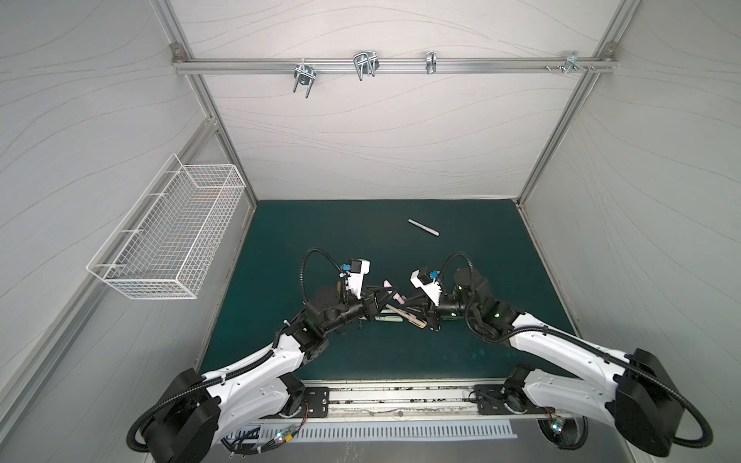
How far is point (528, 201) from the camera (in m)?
1.255
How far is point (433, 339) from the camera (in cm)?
86.8
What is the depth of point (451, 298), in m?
0.684
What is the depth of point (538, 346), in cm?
53.0
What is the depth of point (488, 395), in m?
0.759
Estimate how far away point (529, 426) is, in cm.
72.3
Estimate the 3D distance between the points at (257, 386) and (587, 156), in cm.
110.2
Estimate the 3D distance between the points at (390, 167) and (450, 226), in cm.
34.5
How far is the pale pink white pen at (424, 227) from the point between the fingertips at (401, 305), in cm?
46.8
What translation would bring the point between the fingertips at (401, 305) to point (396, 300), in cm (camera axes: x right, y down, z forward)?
-1.4, -1.6, -1.5
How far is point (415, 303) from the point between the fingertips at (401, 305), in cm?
5.5
